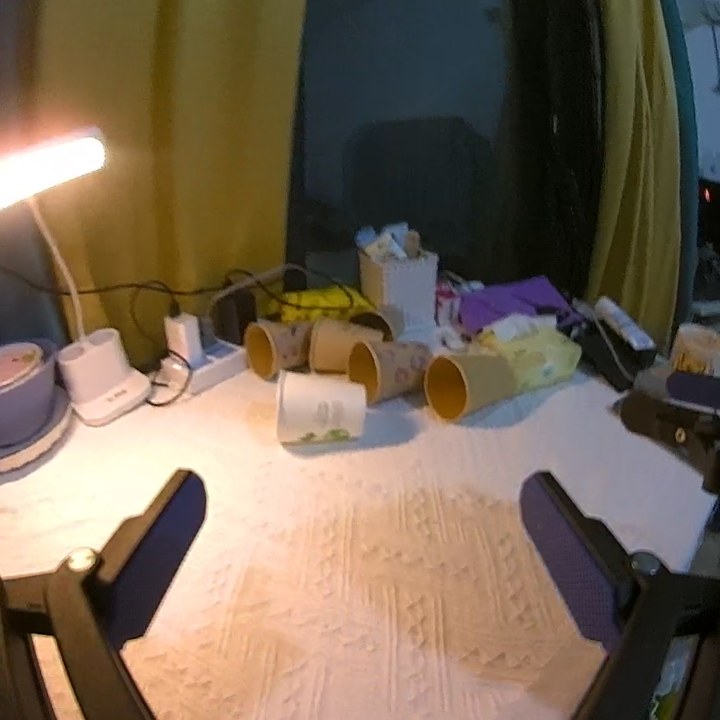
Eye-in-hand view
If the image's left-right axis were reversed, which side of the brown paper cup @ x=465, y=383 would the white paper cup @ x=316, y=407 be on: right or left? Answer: right
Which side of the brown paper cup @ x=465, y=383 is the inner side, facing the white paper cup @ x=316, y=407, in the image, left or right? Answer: left
